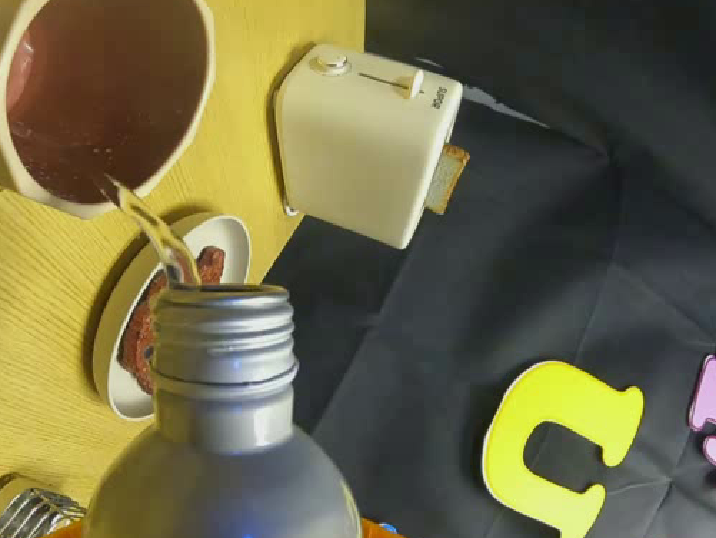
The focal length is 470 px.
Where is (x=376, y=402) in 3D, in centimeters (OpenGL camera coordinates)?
(3.3, -21.8, -65.4)

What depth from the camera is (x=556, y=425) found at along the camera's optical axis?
0.697 m

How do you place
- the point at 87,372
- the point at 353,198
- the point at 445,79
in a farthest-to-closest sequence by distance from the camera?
1. the point at 353,198
2. the point at 445,79
3. the point at 87,372

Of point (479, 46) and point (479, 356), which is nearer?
point (479, 356)

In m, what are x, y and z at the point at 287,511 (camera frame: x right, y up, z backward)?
(-0.011, -0.053, -0.078)

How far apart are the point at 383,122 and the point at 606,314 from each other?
25.52 inches

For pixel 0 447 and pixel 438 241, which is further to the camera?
pixel 438 241

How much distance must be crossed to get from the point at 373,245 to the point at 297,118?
0.374 m

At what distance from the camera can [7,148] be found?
67 mm

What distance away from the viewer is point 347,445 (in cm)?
61.9

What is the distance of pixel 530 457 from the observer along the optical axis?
66.6 centimetres

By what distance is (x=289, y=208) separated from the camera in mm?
584

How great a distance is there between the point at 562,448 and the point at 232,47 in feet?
2.534

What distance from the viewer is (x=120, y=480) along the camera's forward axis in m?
0.077

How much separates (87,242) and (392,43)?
2.888 feet

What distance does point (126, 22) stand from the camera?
111 millimetres

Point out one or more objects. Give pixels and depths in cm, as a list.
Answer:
- cream cup [47,80]: 13.1 cm
- white toaster [362,145]: 42.2 cm
- fork [26,514]: 20.0 cm
- small white plate [230,238]: 41.1 cm

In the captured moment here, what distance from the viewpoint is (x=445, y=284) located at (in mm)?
759
